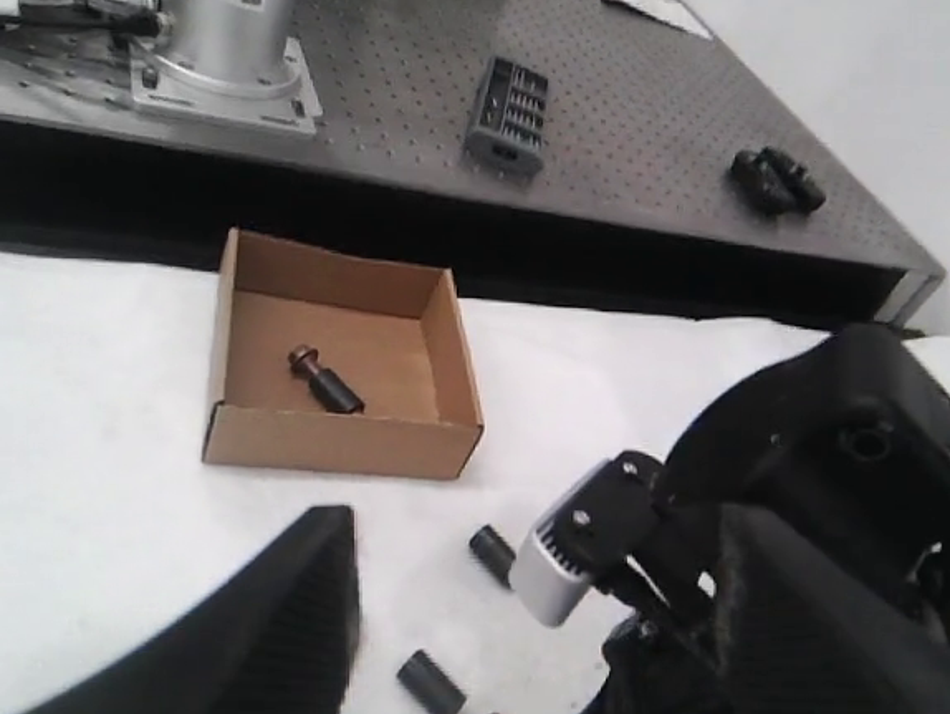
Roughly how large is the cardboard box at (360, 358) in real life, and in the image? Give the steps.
Actual size ≈ 15.4 cm
Edge pixels: (214, 345), (471, 368)
Size in pixels = sqrt((471 - 214)^2 + (368 - 345)^2) = 258 px
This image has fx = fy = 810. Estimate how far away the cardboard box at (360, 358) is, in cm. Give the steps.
Distance from the camera = focal length * actual size / size in pixels = 810 * 15.4 / 258 = 48.3 cm
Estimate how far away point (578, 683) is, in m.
0.447
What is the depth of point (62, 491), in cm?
41.3
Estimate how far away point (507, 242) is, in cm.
71.1
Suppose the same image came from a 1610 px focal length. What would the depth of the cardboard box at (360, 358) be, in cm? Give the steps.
Distance from the camera = focal length * actual size / size in pixels = 1610 * 15.4 / 258 = 96.1 cm
